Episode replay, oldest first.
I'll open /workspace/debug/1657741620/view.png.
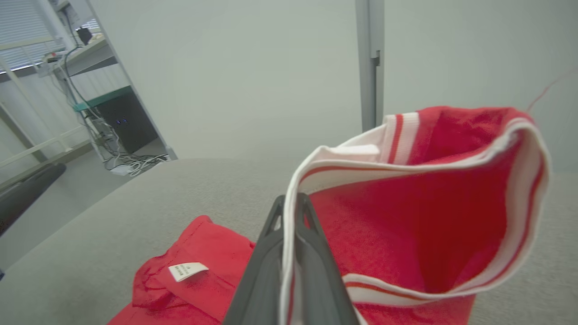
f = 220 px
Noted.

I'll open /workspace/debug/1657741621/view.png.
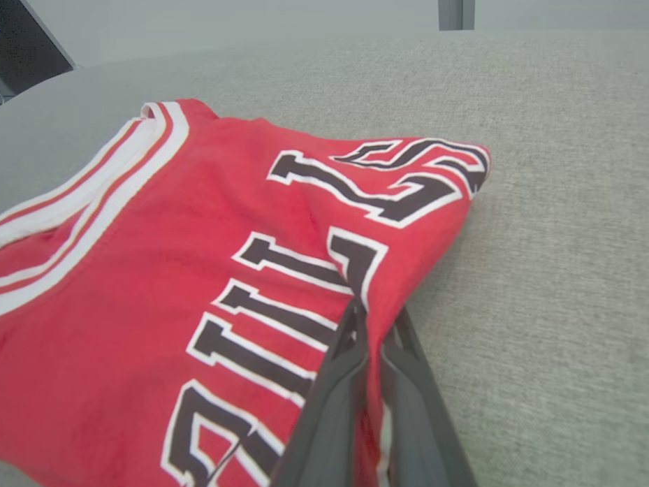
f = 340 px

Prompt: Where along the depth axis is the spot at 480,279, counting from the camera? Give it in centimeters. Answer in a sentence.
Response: The depth is 12.1 cm.

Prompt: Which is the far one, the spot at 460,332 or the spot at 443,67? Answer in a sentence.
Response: The spot at 443,67 sits farther back.

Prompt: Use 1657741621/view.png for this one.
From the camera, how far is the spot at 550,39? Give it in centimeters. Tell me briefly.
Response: Depth: 23.8 cm.

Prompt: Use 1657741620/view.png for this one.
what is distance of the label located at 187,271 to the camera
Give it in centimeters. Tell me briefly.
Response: Roughly 23.1 cm from the viewpoint.

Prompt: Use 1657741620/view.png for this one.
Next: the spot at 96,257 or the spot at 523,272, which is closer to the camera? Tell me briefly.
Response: The spot at 523,272.

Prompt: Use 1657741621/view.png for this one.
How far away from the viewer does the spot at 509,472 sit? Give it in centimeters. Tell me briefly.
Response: 8.4 cm from the camera.

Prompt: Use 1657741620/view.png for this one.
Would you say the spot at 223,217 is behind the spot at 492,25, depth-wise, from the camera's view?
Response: no

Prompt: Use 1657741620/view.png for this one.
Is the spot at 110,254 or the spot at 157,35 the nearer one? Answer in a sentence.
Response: It looks like the spot at 110,254 is nearer.

